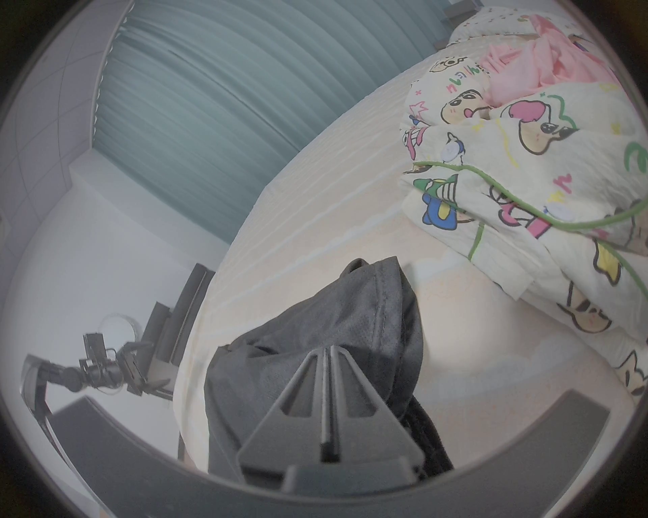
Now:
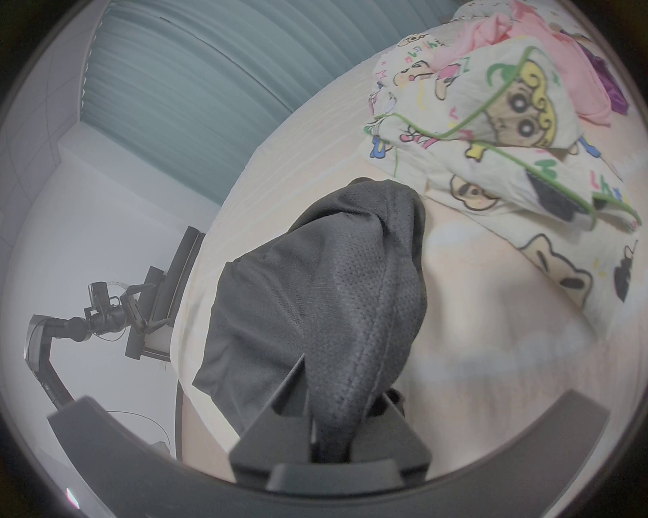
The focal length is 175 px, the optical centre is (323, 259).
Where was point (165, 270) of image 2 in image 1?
[171, 307]
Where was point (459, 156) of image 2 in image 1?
[585, 264]
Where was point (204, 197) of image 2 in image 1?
[212, 234]
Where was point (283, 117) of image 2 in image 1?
[289, 157]
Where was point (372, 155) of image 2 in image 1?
[426, 220]
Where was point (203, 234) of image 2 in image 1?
[211, 272]
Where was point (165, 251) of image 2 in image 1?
[173, 287]
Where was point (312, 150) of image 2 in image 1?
[329, 198]
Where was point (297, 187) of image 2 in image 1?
[315, 248]
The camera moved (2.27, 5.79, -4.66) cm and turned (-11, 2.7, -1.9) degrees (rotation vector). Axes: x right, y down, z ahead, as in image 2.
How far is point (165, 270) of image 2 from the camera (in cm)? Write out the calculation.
In image 1: (171, 307)
Lens distortion: too large to triangulate
Depth ≈ 160.7 cm
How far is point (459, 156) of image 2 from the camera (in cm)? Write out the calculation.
In image 1: (585, 264)
Lens distortion: too large to triangulate
Depth ≈ 7.3 cm
